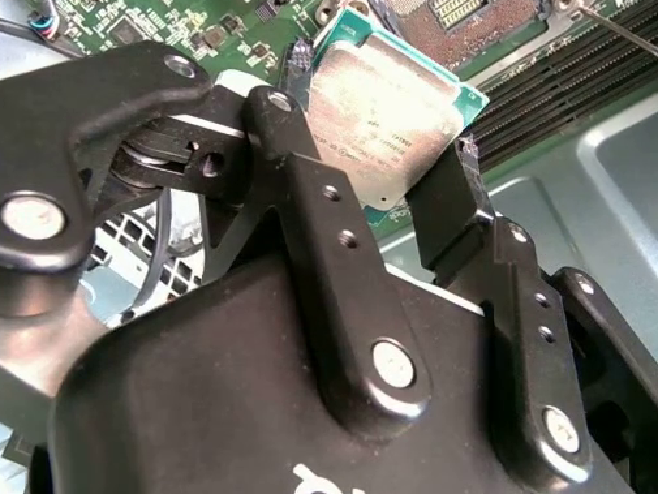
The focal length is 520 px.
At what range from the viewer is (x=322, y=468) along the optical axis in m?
0.06

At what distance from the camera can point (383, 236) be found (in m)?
0.29

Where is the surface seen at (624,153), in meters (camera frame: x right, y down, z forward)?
(0.133, -0.042, 0.228)

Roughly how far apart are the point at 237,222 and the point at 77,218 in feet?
0.15

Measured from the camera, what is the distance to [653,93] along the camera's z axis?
0.23 metres

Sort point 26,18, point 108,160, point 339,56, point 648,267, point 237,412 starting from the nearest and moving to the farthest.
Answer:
point 237,412
point 108,160
point 339,56
point 648,267
point 26,18

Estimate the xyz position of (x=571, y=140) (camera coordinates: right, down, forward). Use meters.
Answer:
(0.119, -0.052, 0.249)

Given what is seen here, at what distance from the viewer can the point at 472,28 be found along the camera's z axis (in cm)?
21.1

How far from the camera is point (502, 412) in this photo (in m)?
0.08

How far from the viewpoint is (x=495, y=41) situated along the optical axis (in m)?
0.21

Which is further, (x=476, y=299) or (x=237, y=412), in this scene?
(x=476, y=299)

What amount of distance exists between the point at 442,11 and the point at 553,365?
0.551 ft

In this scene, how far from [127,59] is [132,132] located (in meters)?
0.01

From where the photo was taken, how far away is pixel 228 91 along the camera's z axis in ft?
0.41

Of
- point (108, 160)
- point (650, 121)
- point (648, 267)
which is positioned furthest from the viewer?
point (650, 121)

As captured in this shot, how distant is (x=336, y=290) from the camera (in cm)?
7.5

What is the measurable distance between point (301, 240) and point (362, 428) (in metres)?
0.03

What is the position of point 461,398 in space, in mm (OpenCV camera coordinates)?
(20, 23, 80)

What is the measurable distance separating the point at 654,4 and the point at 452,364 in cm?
20.4

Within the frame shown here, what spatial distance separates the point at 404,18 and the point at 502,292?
14.6cm

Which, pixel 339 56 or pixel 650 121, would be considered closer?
pixel 339 56

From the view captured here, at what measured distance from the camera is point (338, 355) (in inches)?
2.69

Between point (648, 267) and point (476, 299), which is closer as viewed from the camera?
point (476, 299)
